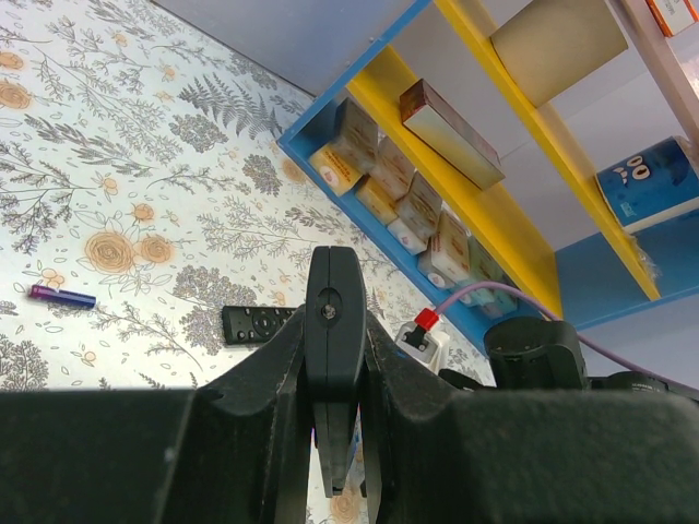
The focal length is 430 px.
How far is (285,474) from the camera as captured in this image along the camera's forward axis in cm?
6.4

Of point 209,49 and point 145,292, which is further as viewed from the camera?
point 209,49

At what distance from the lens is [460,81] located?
2.664 feet

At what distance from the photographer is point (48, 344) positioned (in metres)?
0.31

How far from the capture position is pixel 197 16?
0.59 metres

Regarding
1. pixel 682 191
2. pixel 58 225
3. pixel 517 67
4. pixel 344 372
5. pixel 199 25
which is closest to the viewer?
pixel 344 372

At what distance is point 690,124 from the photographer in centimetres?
47.2

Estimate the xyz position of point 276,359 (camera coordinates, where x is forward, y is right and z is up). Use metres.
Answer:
(0.095, -0.014, -0.021)

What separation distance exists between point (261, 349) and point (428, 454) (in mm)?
69

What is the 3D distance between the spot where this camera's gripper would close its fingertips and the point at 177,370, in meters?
0.27

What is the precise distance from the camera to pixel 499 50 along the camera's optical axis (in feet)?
1.61

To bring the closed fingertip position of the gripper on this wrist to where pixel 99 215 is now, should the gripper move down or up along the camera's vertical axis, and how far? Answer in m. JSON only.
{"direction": "up", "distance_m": 0.063}

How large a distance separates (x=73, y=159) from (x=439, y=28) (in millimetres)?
608

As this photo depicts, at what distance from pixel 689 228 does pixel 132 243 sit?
72.8 centimetres

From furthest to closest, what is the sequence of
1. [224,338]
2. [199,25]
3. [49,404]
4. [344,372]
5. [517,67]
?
[199,25] > [517,67] > [224,338] > [344,372] > [49,404]

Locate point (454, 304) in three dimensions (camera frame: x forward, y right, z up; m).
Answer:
(0.724, 0.193, -0.064)

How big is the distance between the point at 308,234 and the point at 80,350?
30.5 cm

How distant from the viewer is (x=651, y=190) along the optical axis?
551mm

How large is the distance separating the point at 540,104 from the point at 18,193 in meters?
0.55

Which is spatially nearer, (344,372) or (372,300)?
(344,372)

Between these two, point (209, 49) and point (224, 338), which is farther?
point (209, 49)

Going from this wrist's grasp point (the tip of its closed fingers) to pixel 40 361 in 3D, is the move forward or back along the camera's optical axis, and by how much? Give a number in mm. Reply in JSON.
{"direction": "forward", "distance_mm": 151}

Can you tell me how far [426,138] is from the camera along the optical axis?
1.870 feet

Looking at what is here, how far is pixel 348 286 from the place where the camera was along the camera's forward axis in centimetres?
9.5

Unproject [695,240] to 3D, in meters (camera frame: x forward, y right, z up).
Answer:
(0.591, 0.495, 0.035)

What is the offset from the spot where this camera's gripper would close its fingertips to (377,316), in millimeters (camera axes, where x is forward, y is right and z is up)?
(438, 51, -50)

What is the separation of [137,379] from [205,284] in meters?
0.11
